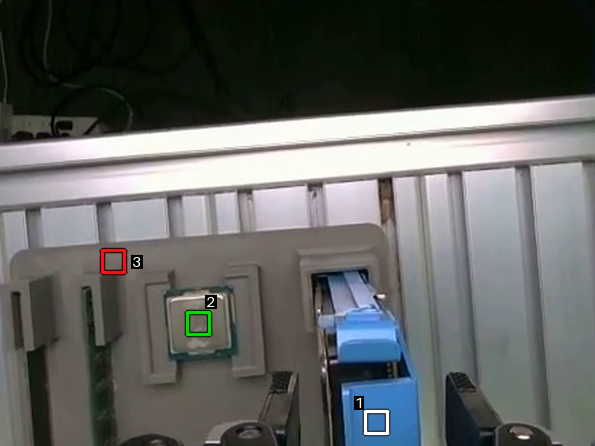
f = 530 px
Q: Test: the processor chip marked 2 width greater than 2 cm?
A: yes
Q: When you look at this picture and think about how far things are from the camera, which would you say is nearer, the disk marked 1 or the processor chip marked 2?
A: the disk
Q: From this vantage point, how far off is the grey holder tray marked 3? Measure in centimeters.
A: about 28.8 cm
